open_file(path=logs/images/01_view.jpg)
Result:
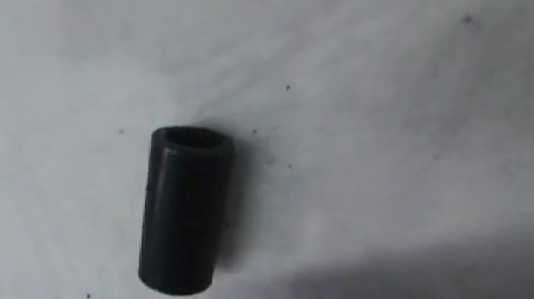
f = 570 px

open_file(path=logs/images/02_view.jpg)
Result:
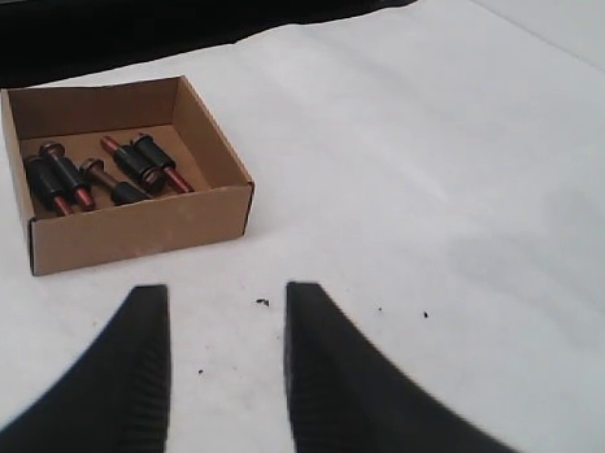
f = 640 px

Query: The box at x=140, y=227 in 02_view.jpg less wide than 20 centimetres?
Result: yes
